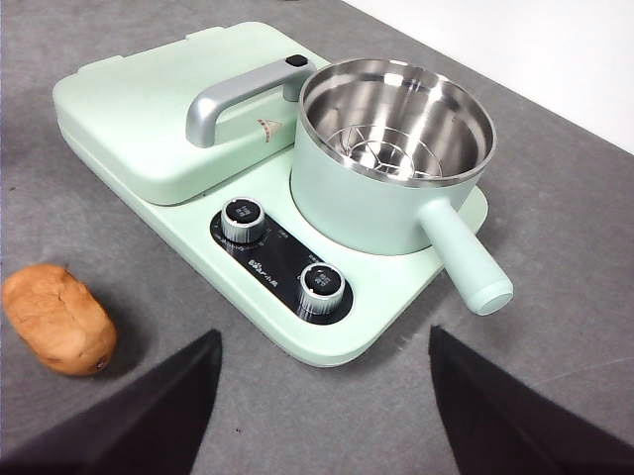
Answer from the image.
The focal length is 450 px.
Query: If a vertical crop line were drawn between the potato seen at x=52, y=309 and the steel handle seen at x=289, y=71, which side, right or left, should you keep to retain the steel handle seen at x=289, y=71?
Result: right
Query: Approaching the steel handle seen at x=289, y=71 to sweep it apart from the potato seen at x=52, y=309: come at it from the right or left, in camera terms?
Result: left
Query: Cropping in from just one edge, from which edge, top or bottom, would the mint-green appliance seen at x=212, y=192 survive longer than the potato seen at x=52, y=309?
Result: bottom
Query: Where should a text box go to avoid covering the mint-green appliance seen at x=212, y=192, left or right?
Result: right
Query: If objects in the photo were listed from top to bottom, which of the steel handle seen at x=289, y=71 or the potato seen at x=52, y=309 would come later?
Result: the potato
